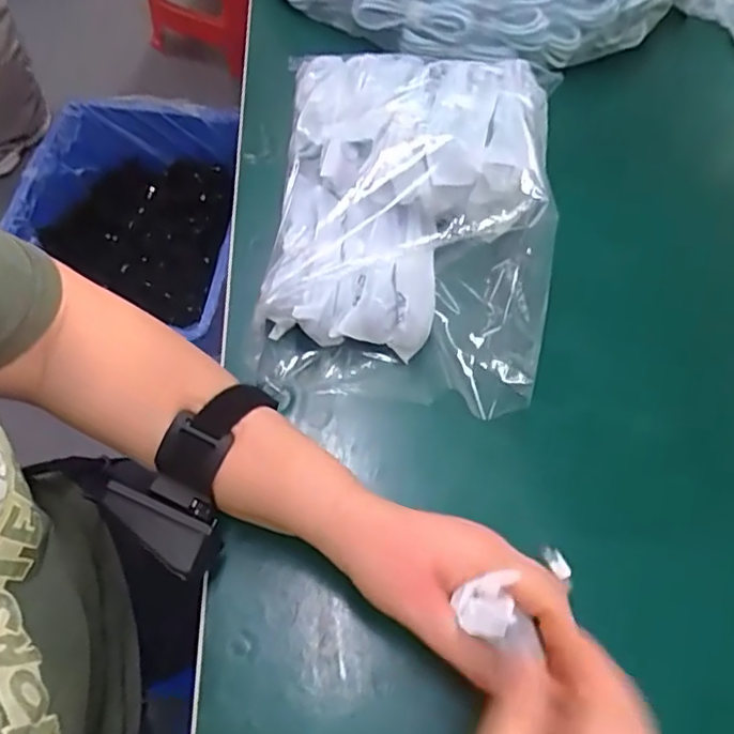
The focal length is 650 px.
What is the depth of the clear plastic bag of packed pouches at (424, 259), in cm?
48.4
